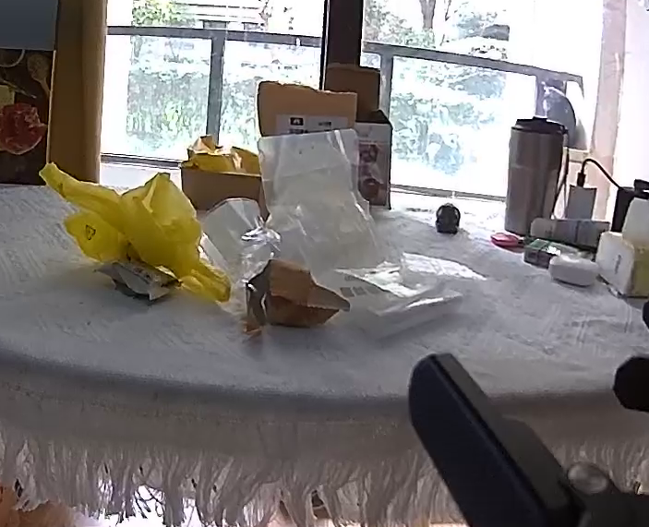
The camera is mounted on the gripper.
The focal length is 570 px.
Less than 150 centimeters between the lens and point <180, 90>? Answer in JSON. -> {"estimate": false}
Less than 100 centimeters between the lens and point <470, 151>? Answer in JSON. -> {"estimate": false}
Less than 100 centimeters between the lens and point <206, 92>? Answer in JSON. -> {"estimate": false}
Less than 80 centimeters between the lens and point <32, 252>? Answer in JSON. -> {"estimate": true}
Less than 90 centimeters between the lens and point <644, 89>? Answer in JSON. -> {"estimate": false}
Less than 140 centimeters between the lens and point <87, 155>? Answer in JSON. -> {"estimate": true}
